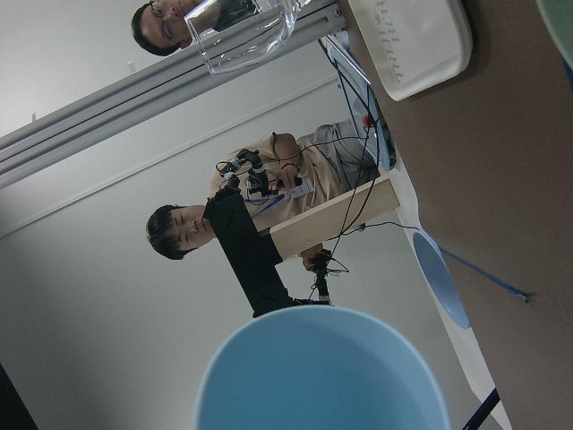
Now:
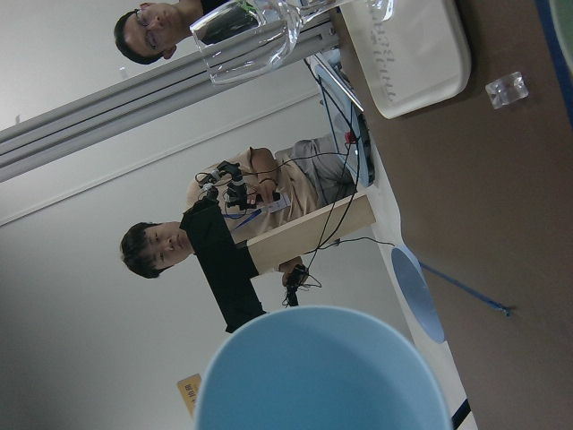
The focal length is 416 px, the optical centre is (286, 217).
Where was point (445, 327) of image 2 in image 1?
[466, 313]
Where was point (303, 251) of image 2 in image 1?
[326, 237]
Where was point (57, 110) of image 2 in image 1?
[68, 108]
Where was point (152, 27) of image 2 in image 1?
[168, 18]
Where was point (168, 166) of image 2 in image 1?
[193, 156]
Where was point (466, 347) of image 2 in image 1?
[487, 334]
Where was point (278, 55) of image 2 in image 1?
[277, 42]
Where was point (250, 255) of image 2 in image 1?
[273, 242]
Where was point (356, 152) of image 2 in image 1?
[375, 136]
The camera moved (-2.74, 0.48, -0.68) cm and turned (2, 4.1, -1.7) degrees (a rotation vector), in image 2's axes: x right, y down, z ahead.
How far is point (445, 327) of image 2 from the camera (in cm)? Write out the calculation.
Same point in image 1: (466, 313)
Lens distortion: small
Corrected for the turn = (466, 313) rotated by (-2, -4.1, 1.7) degrees = (430, 330)
Parallax in x = 430 - 445 = -15 px
Pixels from centre = 430 - 286 = 144 px
Depth = (focal length * move right - pixels from centre * move ahead) / parallax = (416 * (-2.74) - 144 * (-0.68)) / (-15) = (-1139.84 - (-97.92)) / (-15) = -1041.92 / (-15) = 69.5 cm
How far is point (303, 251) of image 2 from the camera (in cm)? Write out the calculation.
Same point in image 1: (326, 237)
Lens distortion: small
Corrected for the turn = (326, 237) rotated by (-2, -4.1, 1.7) degrees = (295, 252)
Parallax in x = 295 - 303 = -8 px, too small to triangulate
Depth ≈ 127.1 cm
